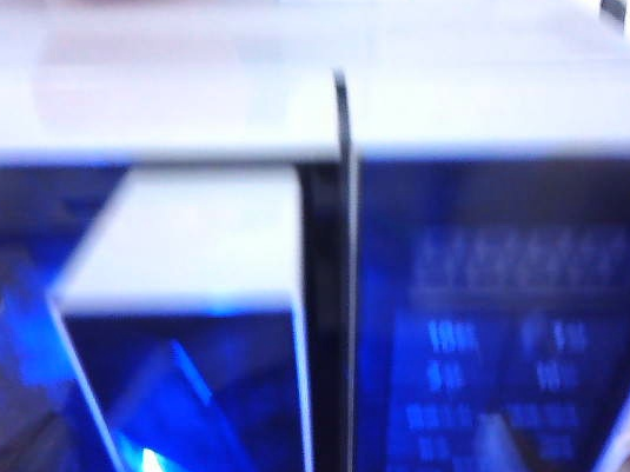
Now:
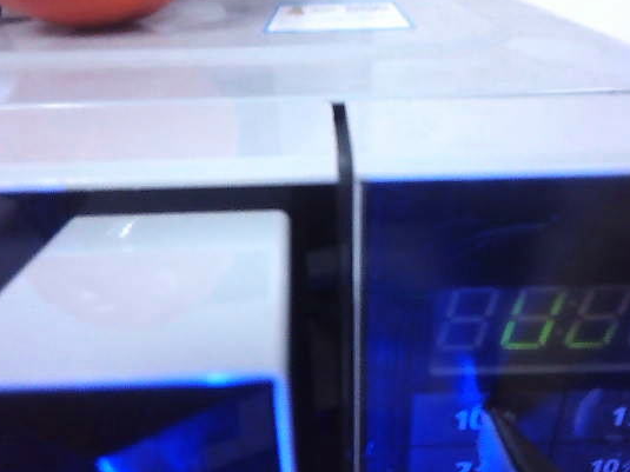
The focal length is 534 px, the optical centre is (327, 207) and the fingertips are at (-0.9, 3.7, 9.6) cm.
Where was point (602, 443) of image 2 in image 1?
[543, 349]
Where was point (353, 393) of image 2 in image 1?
[349, 315]
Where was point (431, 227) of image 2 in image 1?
[411, 189]
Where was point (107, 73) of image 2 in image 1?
[133, 37]
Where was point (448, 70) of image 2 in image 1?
[434, 36]
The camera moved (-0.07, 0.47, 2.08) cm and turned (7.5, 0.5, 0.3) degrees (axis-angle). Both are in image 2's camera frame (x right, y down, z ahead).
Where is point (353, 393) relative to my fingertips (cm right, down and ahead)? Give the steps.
Same point in image 1: (349, 315)
Lens distortion: small
Corrected for the turn = (349, 315) rotated by (-7.5, -0.5, -0.3) degrees = (346, 390)
Disparity in x = 346 − 353 = -7 px, too small to triangulate
Estimated depth ≈ 9.5 cm
Right of the camera = (x − centre x) × depth / focal length = (353 − 327) × 9.5 / 534 = 0.5 cm
Down from the camera = (y − centre y) × depth / focal length = (393 − 207) × 9.5 / 534 = 3.3 cm
Offset = (right, down, depth) − fingertips = (0.5, 3.3, 9.5) − (-0.9, 3.7, 9.6) = (1.4, -0.4, -0.1) cm
If I closed now, would that point be between the fingertips? yes
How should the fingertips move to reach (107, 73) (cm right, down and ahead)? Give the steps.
Same point in image 1: (133, 37)
Lens distortion: small
Corrected for the turn = (133, 37) rotated by (-7.5, -0.5, -0.3) degrees = (133, 112)
Disparity in y = 112 − 73 = 39 px
Pixels from centre = 112 − 207 = -95 px
Depth = (focal length × move down − pixels from centre × move ahead) / disparity = (534 × 0.47 − (-95) × 2.08) / 39 = (250.98 − (-197.6)) / 39 = 448.58 / 39 = 11.5 cm
Right of the camera = (x − centre x) × depth / focal length = (107 − 327) × 11.5 / 534 = -4.7 cm
Down from the camera = (y − centre y) × depth / focal length = (73 − 207) × 11.5 / 534 = -2.9 cm
Offset = (right, down, depth) − fingertips = (-4.7, -2.9, 11.5) − (-0.9, 3.7, 9.6) = (-3.8, -6.6, 1.9) cm
If I closed now, would that point be between the fingertips? no
